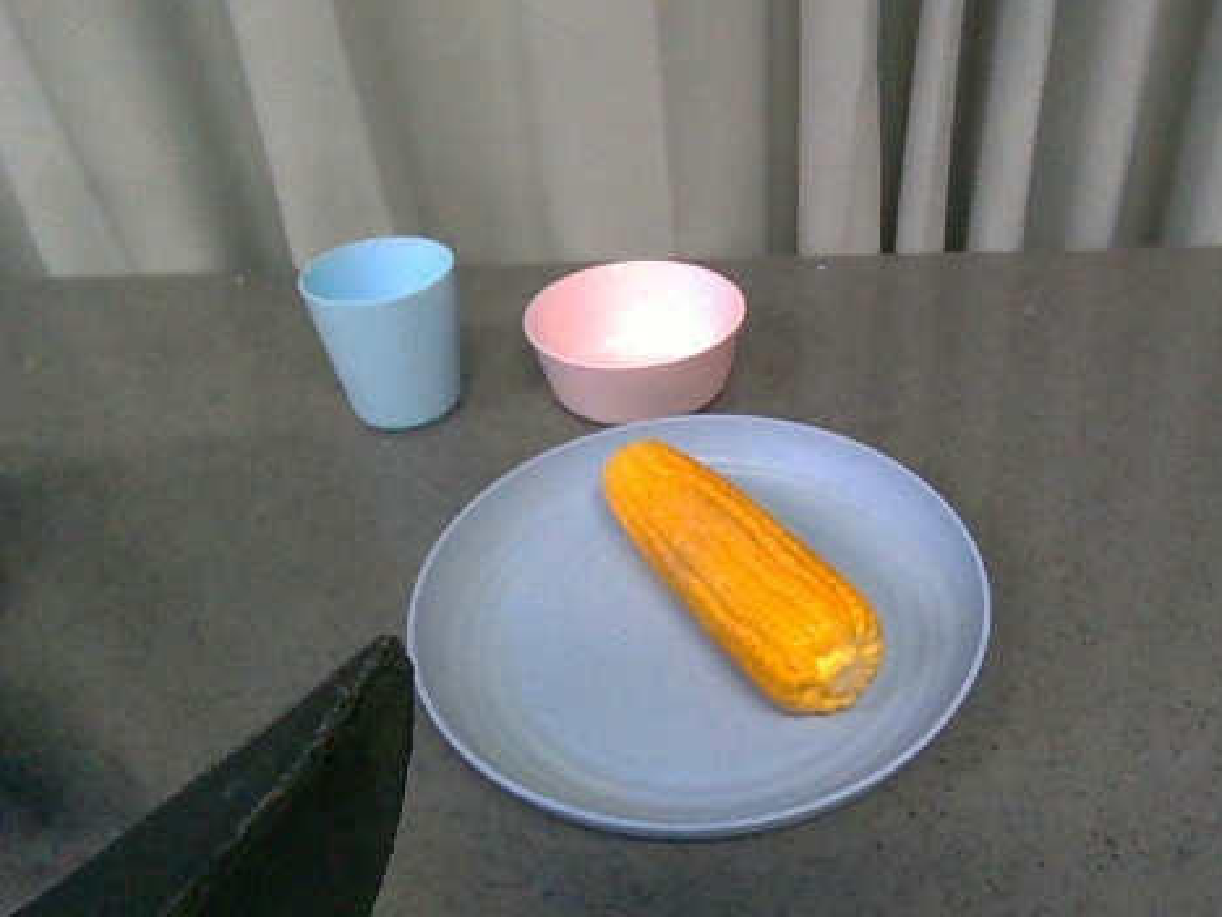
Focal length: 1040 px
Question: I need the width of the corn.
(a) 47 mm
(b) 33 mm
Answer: (a) 47 mm

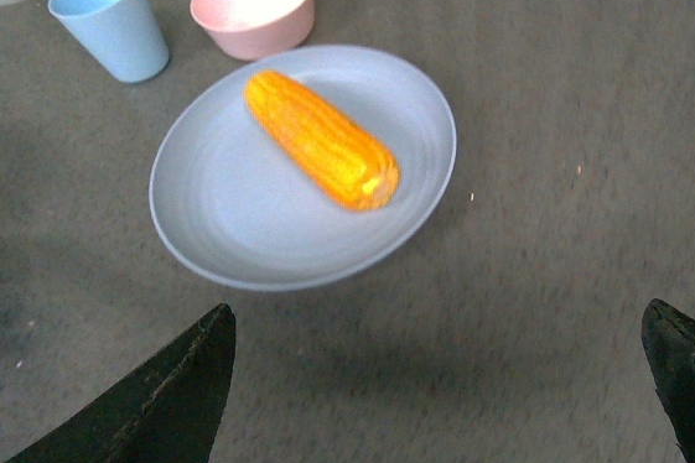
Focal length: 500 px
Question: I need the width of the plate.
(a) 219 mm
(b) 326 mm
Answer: (a) 219 mm

